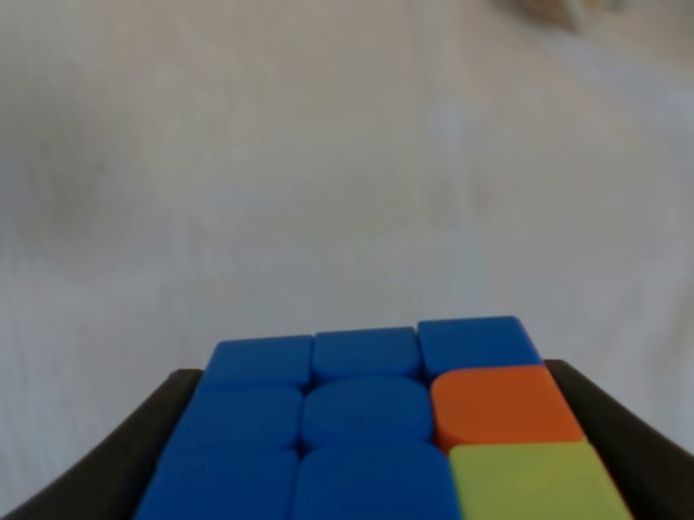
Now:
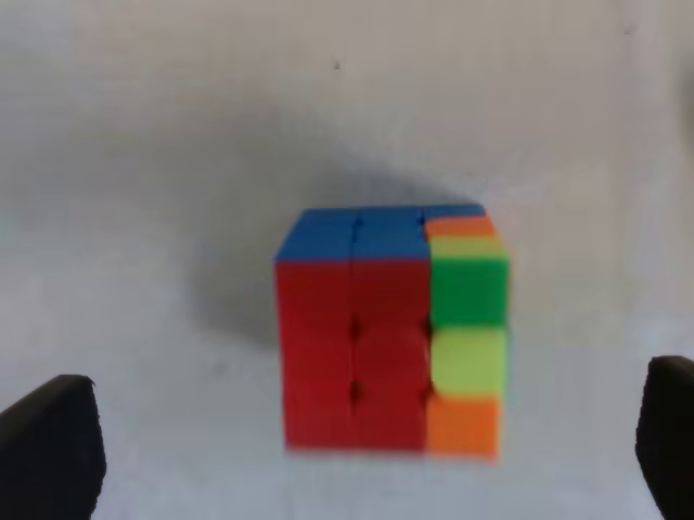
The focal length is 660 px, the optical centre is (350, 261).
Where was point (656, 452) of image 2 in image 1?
on the gripper
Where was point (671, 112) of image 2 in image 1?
out of view
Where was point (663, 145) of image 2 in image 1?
out of view
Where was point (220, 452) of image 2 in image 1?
[106, 243]
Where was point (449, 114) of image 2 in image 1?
out of view
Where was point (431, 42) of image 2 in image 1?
out of view
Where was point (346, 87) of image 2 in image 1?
out of view
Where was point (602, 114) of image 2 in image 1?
out of view
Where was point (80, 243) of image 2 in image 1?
out of view
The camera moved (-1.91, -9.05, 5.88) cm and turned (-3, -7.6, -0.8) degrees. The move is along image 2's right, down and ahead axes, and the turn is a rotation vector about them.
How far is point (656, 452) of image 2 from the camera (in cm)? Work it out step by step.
Same point in image 1: it moves with the camera, so can't triangulate
Depth ≈ 11.5 cm
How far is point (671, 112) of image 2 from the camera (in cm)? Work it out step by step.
Same point in image 1: out of view, so can't triangulate
Depth ≈ 18.1 cm
